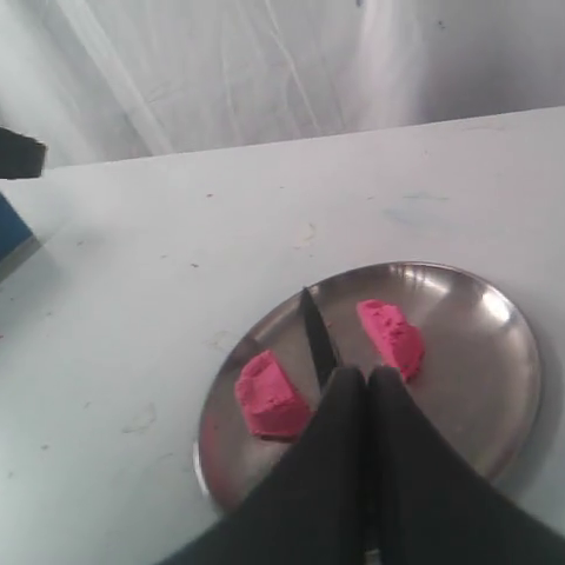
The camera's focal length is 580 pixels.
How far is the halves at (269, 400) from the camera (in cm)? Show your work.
True size ≈ 4.3 cm
Endpoints: (244, 417), (293, 385)
Size in the image = sqrt((293 - 244)^2 + (417 - 385)^2) = 59 px
Depth = focal length * true size / size in the image = 580 * 4.3 / 59 = 42.3 cm
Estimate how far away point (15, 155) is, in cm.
36.4
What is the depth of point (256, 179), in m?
0.796
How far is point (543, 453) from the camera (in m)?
0.362
